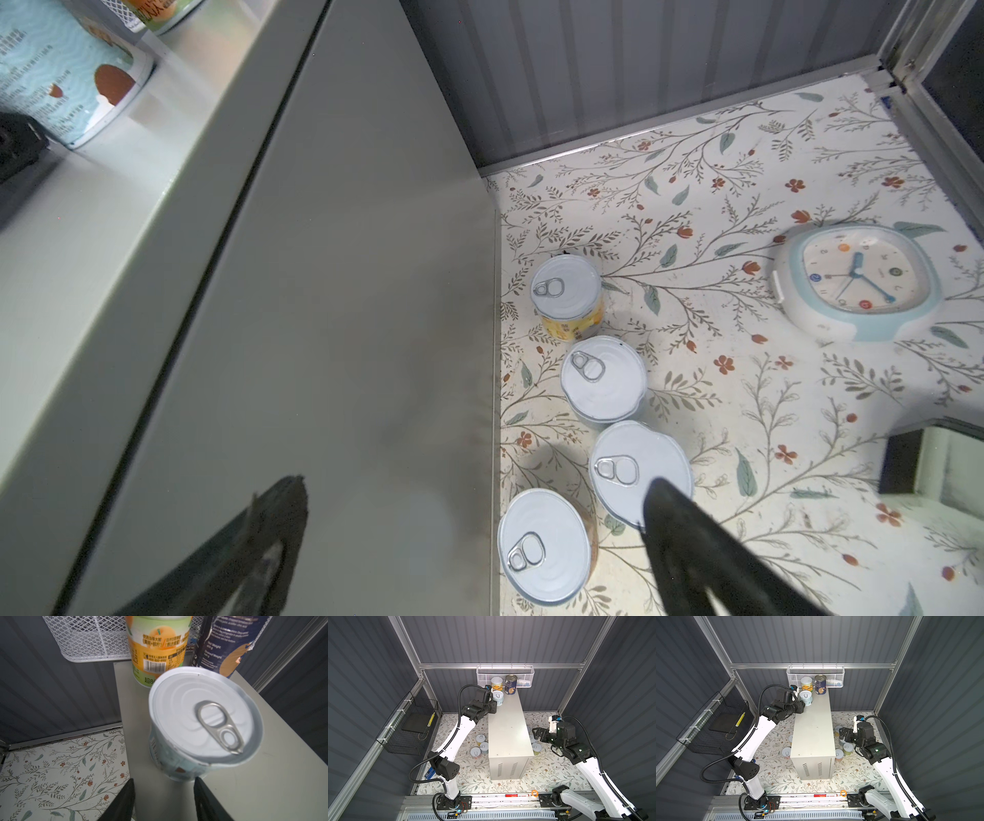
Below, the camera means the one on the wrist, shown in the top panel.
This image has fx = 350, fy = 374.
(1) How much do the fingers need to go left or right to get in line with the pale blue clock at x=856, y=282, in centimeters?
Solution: Right: 33.6 centimeters
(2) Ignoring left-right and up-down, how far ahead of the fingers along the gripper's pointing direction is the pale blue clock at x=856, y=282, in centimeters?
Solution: 20.8 centimeters
